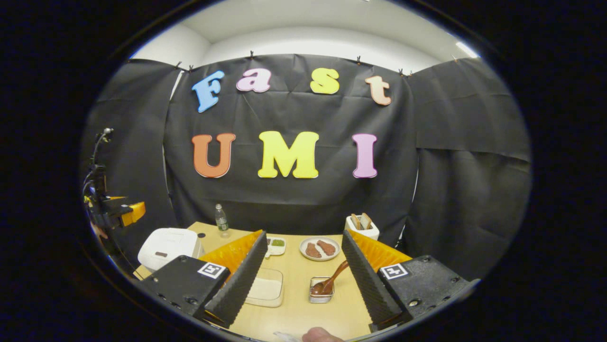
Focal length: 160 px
From the camera, how far is the surface at (235, 181)? No need to be exact. Use a full sentence.
=> The surface at (235, 181) has a depth from the camera of 854 mm.
So which is further, the surface at (244, 241) or the surface at (195, 230)? Use a full sentence.
=> Checking the surface at (244, 241) against the surface at (195, 230), the farther from the camera turns out to be the surface at (195, 230).
Camera distance of the surface at (425, 183)? No need to be exact. Tell me briefly.
=> The depth of the surface at (425, 183) is 795 mm.
